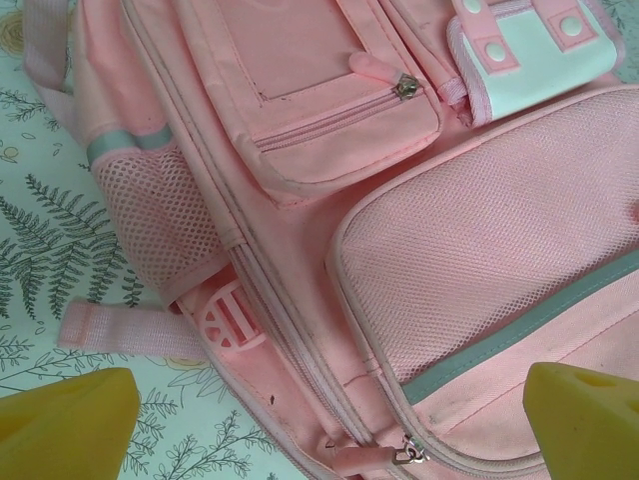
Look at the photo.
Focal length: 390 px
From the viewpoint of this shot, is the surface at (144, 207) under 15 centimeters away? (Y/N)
N.
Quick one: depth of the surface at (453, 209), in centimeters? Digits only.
19.5
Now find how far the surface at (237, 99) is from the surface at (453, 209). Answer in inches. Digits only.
4.8
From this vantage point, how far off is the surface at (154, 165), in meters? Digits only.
0.197
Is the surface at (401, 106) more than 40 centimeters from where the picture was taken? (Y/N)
N.
